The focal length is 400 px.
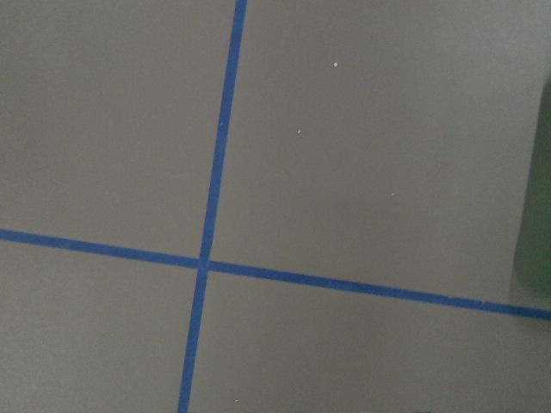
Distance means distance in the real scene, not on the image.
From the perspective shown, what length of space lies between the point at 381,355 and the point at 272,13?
33.9 cm

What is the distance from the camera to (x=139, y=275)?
0.371 m

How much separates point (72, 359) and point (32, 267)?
0.307 ft

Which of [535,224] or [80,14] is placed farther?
[535,224]

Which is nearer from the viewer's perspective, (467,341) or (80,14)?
(80,14)

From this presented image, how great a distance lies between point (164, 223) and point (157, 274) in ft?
0.160

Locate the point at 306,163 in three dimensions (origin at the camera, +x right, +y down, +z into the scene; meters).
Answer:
(0.029, -0.041, 0.374)

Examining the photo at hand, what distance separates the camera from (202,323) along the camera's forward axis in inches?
14.82

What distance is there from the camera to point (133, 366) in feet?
1.231

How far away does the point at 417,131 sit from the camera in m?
0.377

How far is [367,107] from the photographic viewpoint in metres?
0.374

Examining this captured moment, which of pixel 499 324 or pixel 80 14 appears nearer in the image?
pixel 80 14

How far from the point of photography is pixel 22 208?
1.195 ft

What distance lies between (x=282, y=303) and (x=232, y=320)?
0.166 ft

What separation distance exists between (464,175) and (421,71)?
0.106m

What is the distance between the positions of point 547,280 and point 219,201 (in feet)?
1.072

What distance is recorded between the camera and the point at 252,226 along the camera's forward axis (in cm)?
37.4

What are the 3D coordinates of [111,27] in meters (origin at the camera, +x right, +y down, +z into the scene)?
(-0.148, -0.163, 0.361)

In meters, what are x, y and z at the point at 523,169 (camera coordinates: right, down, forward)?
(0.238, -0.038, 0.383)

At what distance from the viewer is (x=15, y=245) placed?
1.198 feet

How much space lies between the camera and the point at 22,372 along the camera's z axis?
37.1cm
